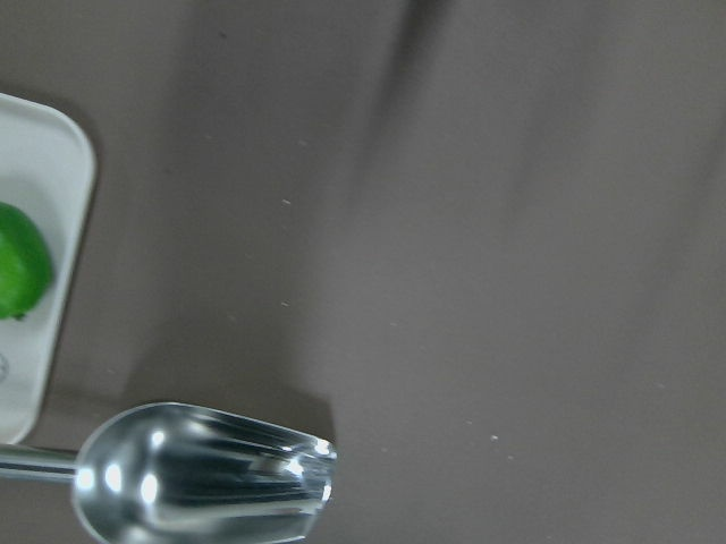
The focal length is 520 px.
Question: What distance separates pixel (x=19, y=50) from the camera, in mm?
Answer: 311mm

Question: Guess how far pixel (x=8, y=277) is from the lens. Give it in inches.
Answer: 11in

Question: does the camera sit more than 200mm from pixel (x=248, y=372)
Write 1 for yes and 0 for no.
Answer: 1

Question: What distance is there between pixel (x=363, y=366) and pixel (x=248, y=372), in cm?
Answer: 7cm

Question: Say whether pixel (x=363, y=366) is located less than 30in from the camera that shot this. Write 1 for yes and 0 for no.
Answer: 1

